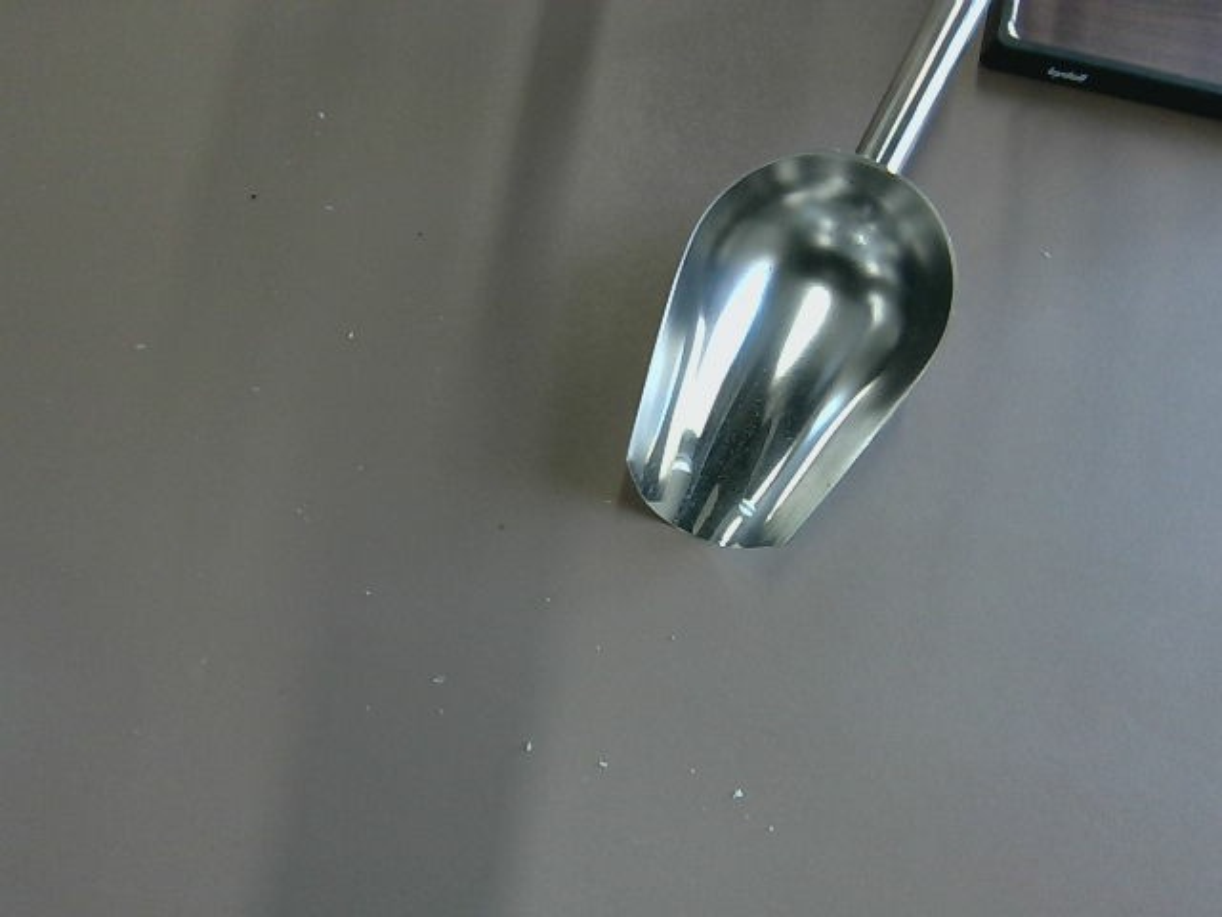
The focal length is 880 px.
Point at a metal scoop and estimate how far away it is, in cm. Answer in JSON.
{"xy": [808, 310], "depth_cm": 33.4}
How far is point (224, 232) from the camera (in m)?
0.361
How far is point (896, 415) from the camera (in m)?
0.354
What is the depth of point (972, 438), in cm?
35.4
